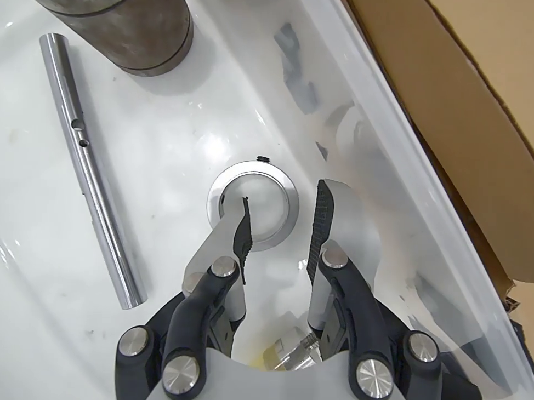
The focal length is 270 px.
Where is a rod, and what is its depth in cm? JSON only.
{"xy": [91, 172], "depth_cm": 14.5}
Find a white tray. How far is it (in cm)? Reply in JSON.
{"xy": [391, 221], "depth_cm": 9.0}
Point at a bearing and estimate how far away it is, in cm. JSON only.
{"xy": [117, 8], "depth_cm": 9.2}
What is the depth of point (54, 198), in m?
0.148
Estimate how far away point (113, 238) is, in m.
0.147
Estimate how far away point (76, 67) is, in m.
0.143
